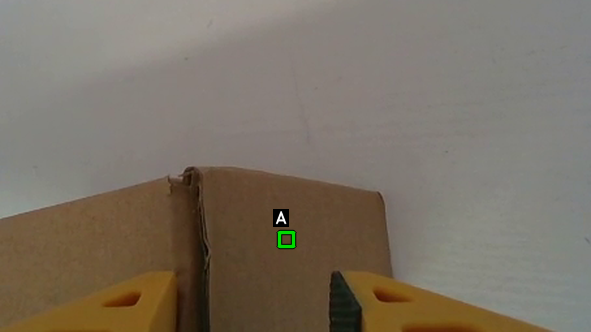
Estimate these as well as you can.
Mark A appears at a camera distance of 0.112m.
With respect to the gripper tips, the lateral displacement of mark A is 0.004m right.
